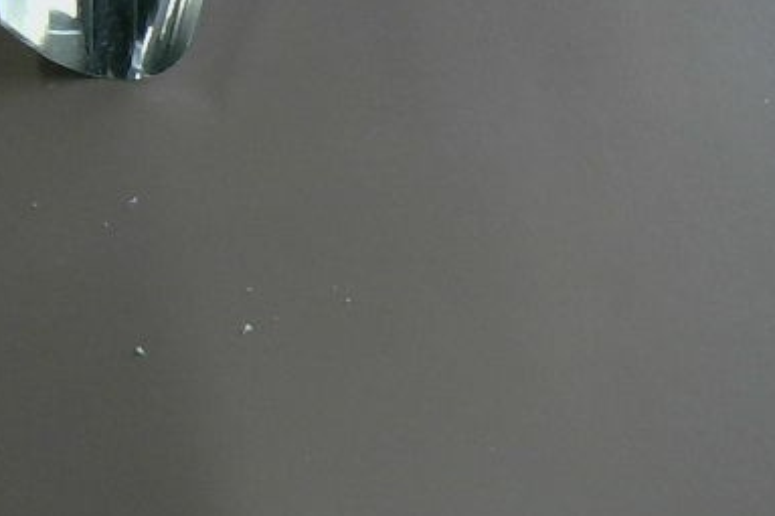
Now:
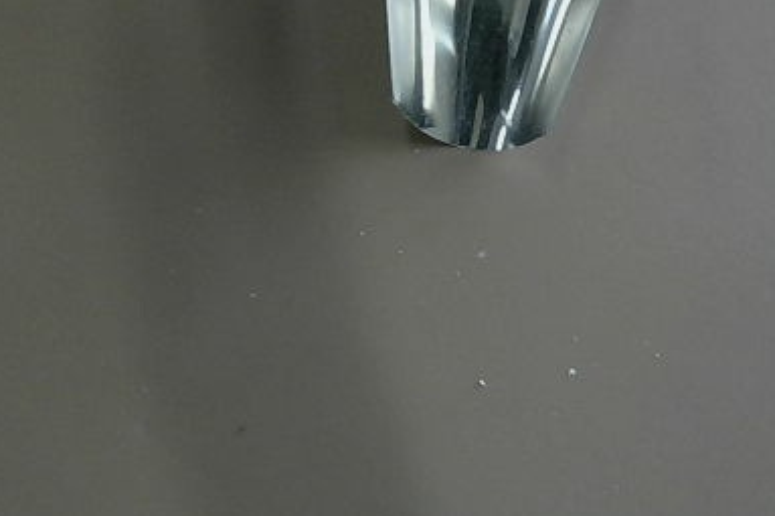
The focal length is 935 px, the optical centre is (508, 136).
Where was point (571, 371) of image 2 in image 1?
[247, 327]
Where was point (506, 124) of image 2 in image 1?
[144, 46]
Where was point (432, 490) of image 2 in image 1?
[85, 483]
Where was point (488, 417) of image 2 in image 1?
[150, 391]
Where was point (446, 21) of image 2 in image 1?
out of view
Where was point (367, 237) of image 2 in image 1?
out of view
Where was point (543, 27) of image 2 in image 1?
out of view
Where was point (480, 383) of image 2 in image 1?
[139, 351]
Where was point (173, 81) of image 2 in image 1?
out of view
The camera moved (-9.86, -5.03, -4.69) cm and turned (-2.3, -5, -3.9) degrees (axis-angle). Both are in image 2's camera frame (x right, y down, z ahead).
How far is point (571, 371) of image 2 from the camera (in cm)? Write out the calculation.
Match in image 1: (247, 327)
Lens distortion: small
Corrected for the turn = (247, 327) rotated by (2.3, 5, 3.9) degrees = (324, 270)
Disparity in x = 324 - 571 = -247 px
Pixels from centre = 324 - 508 = -184 px
Depth = (focal length · move right - pixels from centre · move ahead) / disparity = (935 · (-9.86) - (-184) · (-4.69)) / (-247) = (-9219.1 - 862.96) / (-247) = -10082.06 / (-247) = 40.8 cm
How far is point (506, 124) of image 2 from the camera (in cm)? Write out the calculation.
Match in image 1: (144, 46)
Lens distortion: small
Corrected for the turn = (144, 46) rotated by (2.3, 5, 3.9) degrees = (241, -10)
Disparity in x = 241 - 506 = -265 px
Pixels from centre = 241 - 508 = -267 px
Depth = (focal length · move right - pixels from centre · move ahead) / disparity = (935 · (-9.86) - (-267) · (-4.69)) / (-265) = (-9219.1 - 1252.23) / (-265) = -10471.33 / (-265) = 39.5 cm
